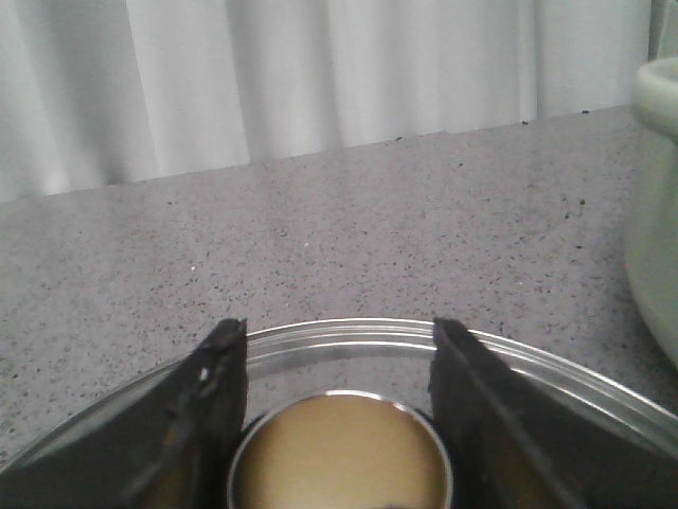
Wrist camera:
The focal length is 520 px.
the spot at pixel column 118, row 302 depth from viewpoint = 31.0 cm
closest to lens, the spot at pixel column 410, row 132 or the spot at pixel column 31, row 311 = The spot at pixel column 31, row 311
nearer of the spot at pixel column 602, row 107 and the spot at pixel column 43, row 448 = The spot at pixel column 43, row 448
which farther the spot at pixel column 548, row 344 or the spot at pixel column 501, row 112 = The spot at pixel column 501, row 112
est. distance the spot at pixel column 548, row 344 to the spot at pixel column 410, row 132 = 34.4 cm
the spot at pixel column 31, row 311 ↔ the spot at pixel column 118, row 302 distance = 5.3 cm
measured distance the spot at pixel column 602, row 107 to the spot at pixel column 501, row 112 = 10.9 cm
